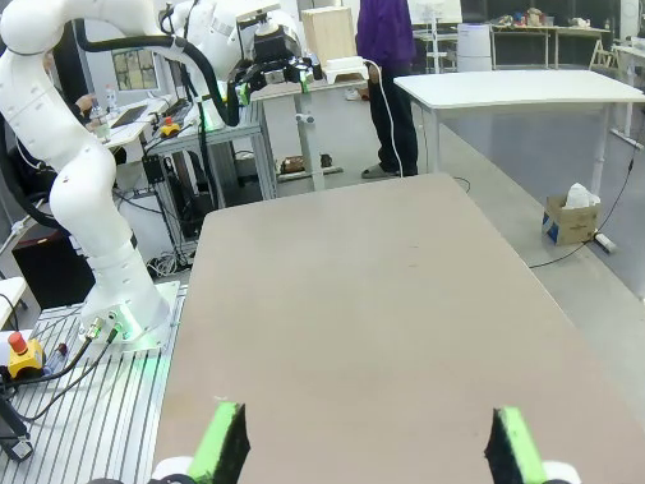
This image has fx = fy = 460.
farthest of the point at [639, 455] and the point at [92, 180]: point at [92, 180]
farther from camera (the point at [82, 445] vs the point at [612, 1]): point at [612, 1]
the point at [464, 1] camera distance (centimetres): 526
measured depth of the point at [162, 176] (centimetres): 232
Euclidean the point at [612, 1]–the point at [464, 1] (centimetres): 227
distance camera to the point at [441, 176] (centimetres): 109
